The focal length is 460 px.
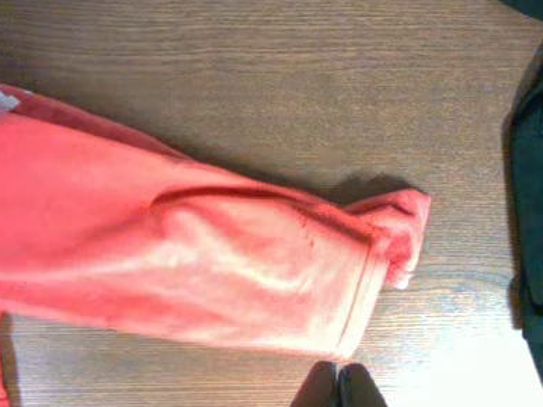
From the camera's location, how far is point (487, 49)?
33.0cm

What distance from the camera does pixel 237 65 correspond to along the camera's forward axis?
1.151 ft

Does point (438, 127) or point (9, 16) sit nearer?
point (438, 127)

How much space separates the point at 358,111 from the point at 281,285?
0.474 feet

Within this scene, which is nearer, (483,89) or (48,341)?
(483,89)

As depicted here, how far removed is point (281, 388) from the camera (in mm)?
342

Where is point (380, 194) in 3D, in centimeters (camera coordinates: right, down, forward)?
(8.3, -0.7, 33.6)

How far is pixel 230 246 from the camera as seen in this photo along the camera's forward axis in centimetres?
28.4

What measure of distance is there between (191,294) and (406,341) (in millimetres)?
164

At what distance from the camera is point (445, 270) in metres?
0.330

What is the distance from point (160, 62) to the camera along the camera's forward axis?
357 mm

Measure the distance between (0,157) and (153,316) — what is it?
129 mm

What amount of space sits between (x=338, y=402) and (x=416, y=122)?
0.296 meters

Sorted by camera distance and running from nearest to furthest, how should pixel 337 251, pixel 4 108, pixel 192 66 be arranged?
pixel 337 251
pixel 4 108
pixel 192 66

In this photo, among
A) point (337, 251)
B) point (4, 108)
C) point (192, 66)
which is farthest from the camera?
point (192, 66)

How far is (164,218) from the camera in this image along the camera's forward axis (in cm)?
28.3

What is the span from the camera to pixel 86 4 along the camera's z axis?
0.364 m

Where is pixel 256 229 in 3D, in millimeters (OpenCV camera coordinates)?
(-9, 16, 287)

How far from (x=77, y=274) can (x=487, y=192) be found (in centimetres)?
28.5

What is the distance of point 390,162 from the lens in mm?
337

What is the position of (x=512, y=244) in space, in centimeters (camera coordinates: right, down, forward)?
(18.4, 3.1, 32.5)

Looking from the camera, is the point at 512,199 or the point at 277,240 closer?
the point at 277,240

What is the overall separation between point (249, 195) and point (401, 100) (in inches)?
5.45
